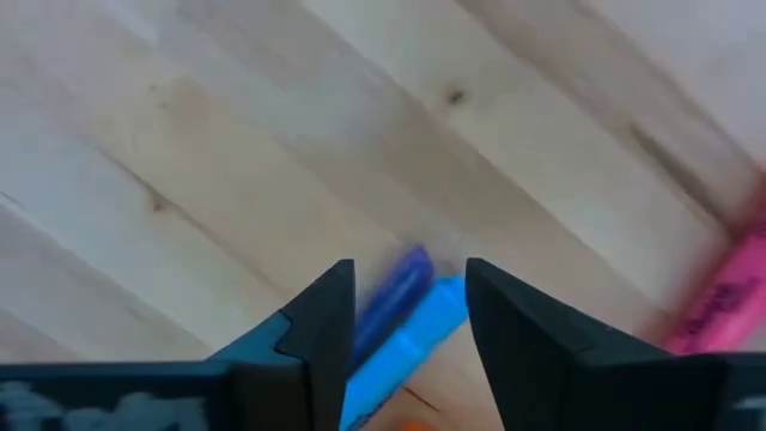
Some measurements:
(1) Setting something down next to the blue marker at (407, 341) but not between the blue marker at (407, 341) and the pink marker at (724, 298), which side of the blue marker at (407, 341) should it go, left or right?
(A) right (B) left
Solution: (B)
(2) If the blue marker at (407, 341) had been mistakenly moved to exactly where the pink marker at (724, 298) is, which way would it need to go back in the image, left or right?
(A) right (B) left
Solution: (B)
